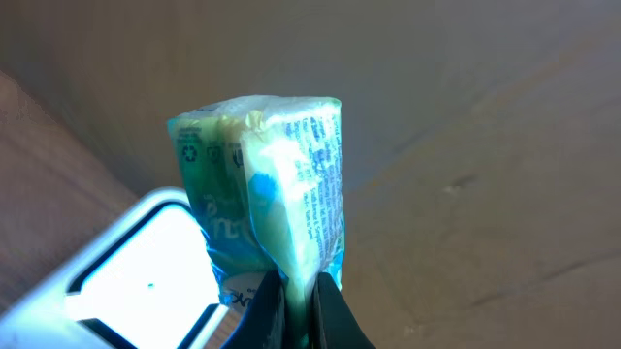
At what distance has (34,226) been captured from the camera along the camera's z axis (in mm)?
224

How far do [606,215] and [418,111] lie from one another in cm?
13.8

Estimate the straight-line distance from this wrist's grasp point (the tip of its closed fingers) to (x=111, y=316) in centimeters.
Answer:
13.6

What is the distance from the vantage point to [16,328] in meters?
0.16

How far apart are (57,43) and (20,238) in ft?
0.58

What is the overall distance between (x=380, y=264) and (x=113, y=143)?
280mm

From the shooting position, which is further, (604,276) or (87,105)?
(87,105)

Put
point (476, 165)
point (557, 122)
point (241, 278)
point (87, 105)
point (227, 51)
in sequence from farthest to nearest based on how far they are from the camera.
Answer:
point (87, 105)
point (227, 51)
point (476, 165)
point (557, 122)
point (241, 278)

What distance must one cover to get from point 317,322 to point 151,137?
0.887 ft

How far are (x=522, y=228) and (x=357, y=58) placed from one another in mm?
167

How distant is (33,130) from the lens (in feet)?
0.86

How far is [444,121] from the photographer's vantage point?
208mm

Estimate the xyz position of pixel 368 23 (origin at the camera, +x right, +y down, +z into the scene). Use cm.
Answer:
(3.8, -9.4, 19.7)

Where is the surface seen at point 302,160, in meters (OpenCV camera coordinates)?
(-0.002, -0.004, 0.091)

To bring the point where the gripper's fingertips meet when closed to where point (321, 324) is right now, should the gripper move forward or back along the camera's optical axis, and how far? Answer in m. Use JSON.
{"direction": "back", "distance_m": 0.028}

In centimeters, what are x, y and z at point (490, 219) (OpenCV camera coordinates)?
(13.3, 3.4, 22.7)

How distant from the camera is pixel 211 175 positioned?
0.10 m

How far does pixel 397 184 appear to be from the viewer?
23.8 cm

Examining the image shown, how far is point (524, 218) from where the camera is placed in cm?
21.9

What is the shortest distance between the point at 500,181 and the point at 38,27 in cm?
40.3

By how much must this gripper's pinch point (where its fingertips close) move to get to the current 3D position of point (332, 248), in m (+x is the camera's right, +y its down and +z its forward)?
(0.008, -0.011, 0.006)

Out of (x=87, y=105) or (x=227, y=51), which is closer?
(x=227, y=51)

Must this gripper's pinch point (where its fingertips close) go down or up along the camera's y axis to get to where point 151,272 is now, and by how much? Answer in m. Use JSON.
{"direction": "down", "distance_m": 0.026}

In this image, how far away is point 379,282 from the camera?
28.3 cm

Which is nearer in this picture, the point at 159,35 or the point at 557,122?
the point at 557,122

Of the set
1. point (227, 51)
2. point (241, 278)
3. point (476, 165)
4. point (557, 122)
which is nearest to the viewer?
point (241, 278)

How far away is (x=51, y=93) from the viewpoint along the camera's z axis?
294 mm
